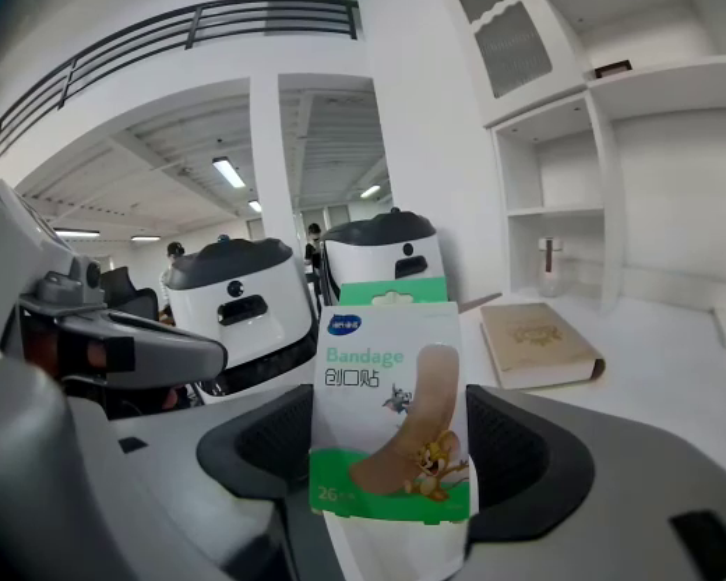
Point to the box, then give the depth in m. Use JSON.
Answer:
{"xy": [388, 404], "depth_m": 0.082}

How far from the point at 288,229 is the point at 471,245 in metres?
1.109

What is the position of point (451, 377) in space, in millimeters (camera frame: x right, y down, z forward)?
(36, 37, 79)

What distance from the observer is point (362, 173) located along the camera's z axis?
12.602 feet

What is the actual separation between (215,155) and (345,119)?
5.623 feet

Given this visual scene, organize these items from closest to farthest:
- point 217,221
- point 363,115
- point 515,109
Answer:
1. point 515,109
2. point 363,115
3. point 217,221

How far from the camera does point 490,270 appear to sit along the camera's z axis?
33.50 inches

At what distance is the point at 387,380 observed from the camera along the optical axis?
0.283 ft

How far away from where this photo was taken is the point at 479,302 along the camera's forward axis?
2.497 ft

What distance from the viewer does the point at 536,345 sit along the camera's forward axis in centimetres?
24.9

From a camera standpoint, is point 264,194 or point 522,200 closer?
point 522,200

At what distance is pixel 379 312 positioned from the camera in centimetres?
9.8

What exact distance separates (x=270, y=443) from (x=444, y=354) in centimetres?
7.4

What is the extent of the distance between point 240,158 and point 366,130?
70.23 inches

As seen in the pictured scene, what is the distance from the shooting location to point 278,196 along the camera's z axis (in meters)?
1.297

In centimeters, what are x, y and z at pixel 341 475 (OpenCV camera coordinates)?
(-1.1, 7.8, 7.4)

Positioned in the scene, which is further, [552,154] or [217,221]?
[217,221]

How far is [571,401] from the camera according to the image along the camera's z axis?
0.178m
